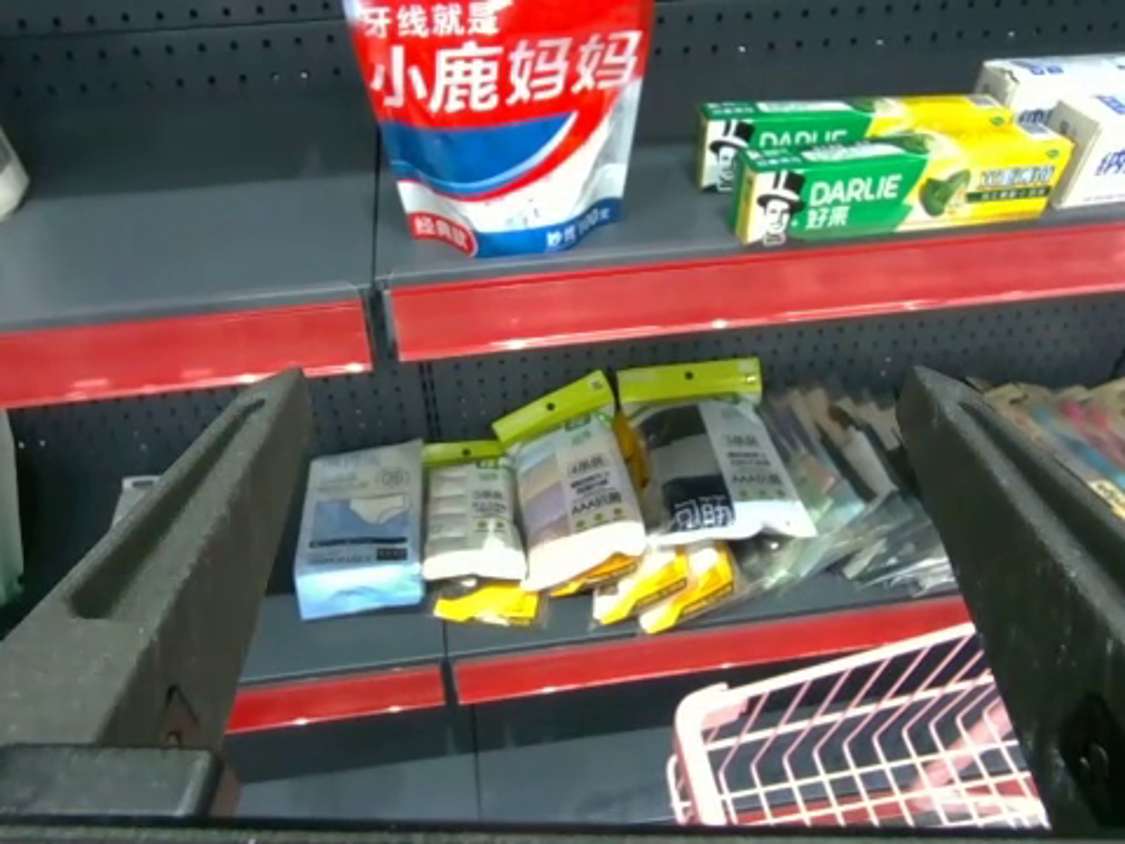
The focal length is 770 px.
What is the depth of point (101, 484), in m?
0.840
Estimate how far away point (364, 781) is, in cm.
102.5
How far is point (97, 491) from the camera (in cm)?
83.6
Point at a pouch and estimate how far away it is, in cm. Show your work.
Pixel: (495, 116)
Edges: (380, 128), (633, 128)
Size in the image = 633 - 380 = 253 px
Physical size ≈ 13.1 cm
Depth = focal length * physical size / size in the image = 770 * 13.1 / 253 = 39.9 cm
